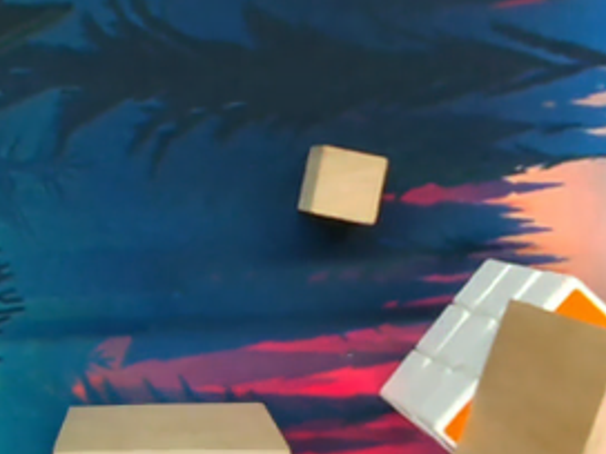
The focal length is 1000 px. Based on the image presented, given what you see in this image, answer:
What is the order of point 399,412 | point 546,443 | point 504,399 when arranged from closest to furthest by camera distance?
point 546,443, point 504,399, point 399,412

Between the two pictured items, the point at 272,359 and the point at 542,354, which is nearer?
the point at 542,354

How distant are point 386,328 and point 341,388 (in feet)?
0.08

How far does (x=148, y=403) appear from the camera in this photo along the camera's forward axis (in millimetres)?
311

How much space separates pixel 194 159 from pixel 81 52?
48 mm

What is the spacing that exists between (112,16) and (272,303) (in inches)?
4.01

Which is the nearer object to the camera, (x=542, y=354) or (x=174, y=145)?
(x=542, y=354)

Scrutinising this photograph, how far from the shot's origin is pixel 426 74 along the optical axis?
323 millimetres

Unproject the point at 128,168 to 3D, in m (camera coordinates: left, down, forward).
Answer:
(0.054, -0.018, 0.306)

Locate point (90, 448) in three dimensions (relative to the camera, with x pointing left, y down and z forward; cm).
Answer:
(5.3, 5.5, 24.6)

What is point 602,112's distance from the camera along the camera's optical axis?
1.097ft

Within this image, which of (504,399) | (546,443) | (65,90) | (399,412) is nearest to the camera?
(546,443)

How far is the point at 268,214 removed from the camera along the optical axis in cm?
31.5

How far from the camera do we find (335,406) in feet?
1.06

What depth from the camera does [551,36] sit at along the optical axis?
33.0 centimetres

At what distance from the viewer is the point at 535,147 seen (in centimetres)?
33.1

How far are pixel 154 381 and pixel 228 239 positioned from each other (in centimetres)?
5.0

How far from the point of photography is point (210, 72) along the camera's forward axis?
0.31 metres

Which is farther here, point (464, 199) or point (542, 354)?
point (464, 199)

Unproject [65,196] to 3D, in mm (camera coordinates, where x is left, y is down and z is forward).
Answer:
(73, -9, 303)

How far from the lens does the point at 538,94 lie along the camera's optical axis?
1.083 feet

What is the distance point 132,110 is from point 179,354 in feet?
0.26

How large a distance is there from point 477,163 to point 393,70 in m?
0.04
